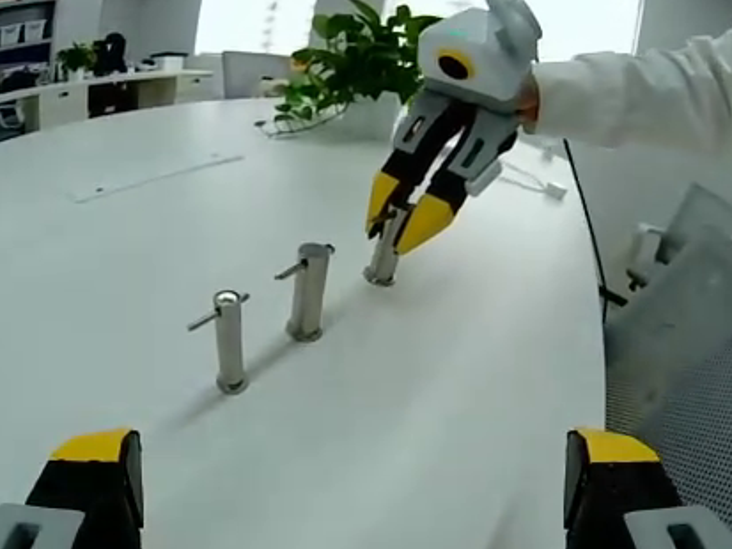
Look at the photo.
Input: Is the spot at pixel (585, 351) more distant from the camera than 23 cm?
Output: yes
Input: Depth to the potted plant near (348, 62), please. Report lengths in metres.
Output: I'd estimate 0.765 m.
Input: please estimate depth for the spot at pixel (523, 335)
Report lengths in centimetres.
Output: It's about 30.6 cm away.
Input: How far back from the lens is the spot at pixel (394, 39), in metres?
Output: The camera is 0.784 m from the spot at pixel (394, 39).
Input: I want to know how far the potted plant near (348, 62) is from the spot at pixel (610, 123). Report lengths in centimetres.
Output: My estimate is 67.1 cm.
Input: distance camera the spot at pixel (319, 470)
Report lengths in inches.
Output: It's 6.7 in away.
